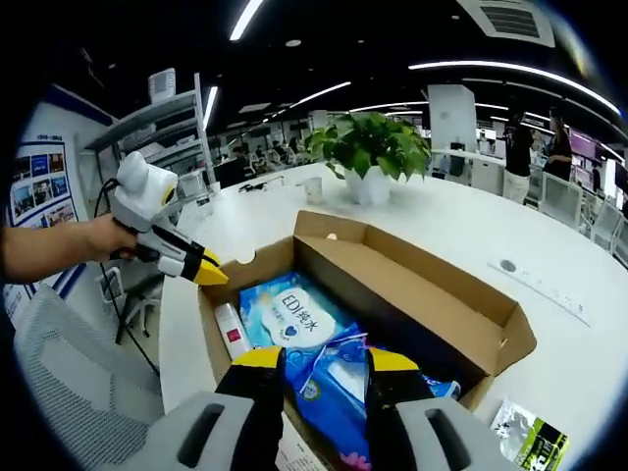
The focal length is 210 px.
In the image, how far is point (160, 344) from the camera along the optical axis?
0.24 m

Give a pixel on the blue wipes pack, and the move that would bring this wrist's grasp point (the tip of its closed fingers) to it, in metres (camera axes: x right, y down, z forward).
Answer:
[299, 317], offset (-0.039, 0.023, 0.112)

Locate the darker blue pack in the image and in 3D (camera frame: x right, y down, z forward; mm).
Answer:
(340,389), at (12, 98, 125)

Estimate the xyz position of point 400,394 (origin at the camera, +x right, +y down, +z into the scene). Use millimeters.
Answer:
(30, 55, 62)

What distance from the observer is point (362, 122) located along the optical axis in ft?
1.44

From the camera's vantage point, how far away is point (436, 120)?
3.91 metres

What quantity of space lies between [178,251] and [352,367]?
21.7 cm

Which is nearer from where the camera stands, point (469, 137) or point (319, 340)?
point (319, 340)

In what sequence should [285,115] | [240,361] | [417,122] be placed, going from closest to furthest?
[240,361] → [417,122] → [285,115]

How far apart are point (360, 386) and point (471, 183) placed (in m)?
3.14

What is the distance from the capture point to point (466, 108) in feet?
10.68

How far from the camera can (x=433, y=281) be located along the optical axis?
0.897ft

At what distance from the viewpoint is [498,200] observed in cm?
59.8

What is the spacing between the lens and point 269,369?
3.22 inches

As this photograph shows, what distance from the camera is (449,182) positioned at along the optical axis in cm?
83.9

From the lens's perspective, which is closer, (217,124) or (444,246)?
(444,246)

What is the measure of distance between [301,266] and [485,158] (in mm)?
3121

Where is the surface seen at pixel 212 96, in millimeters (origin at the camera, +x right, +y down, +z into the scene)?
(-2174, -3055, 2786)

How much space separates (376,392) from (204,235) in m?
0.69
